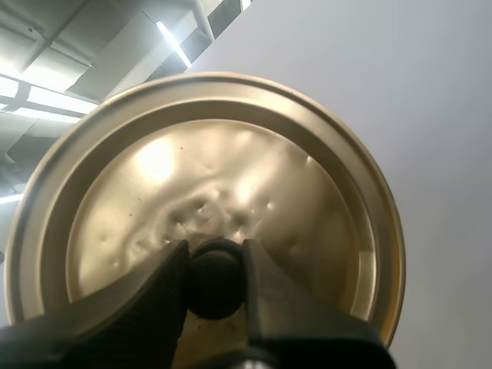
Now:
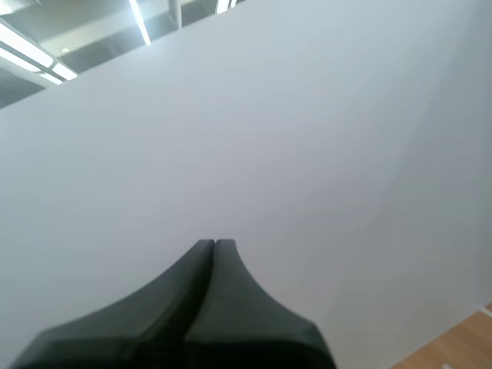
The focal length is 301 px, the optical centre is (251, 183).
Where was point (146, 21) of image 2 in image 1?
[181, 44]
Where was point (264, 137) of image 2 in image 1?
[363, 124]
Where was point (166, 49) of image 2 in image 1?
[215, 61]
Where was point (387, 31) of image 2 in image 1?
out of view
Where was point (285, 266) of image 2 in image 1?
[434, 277]
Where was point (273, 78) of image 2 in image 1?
[353, 46]
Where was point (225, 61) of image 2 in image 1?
[288, 48]
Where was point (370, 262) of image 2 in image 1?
out of view
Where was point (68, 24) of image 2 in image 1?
[119, 74]
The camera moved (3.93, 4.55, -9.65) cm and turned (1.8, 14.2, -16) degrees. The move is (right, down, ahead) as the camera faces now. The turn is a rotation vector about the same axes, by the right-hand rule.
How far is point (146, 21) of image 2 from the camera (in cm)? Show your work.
In image 1: (181, 44)
Lens distortion: small
Without the rotation = (181, 44) rotated by (-1.8, -14.2, 16) degrees = (143, 20)
Disparity in x = 143 - 146 = -3 px, too small to triangulate
Depth by eye ~ 216.0 cm
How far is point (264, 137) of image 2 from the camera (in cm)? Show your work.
In image 1: (363, 124)
Lens distortion: small
Without the rotation = (363, 124) rotated by (-1.8, -14.2, 16) degrees = (294, 158)
Disparity in x = 294 - 264 = 30 px
Pixels from centre = 294 - 251 = 43 px
Depth = (focal length * move right - pixels from centre * move ahead) / disparity = (301 * 3.93 - 43 * (-9.65)) / 30 = (1182.93 - (-414.95)) / 30 = 1597.88 / 30 = 53.3 cm
